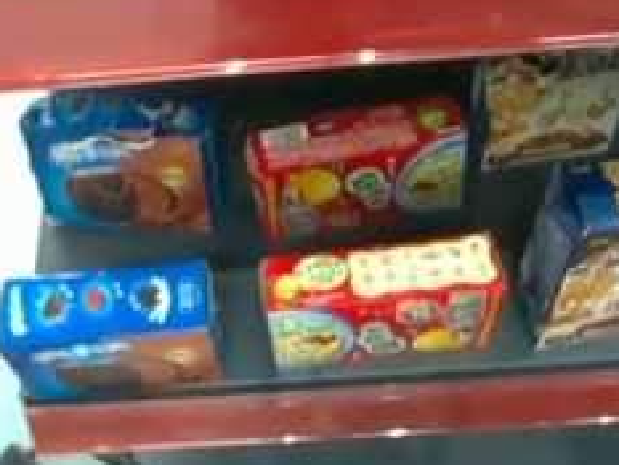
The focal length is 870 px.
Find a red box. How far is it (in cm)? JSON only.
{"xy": [362, 166], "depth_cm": 58.2}
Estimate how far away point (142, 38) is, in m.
0.268
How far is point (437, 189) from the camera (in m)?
0.610
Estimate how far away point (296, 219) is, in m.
0.614
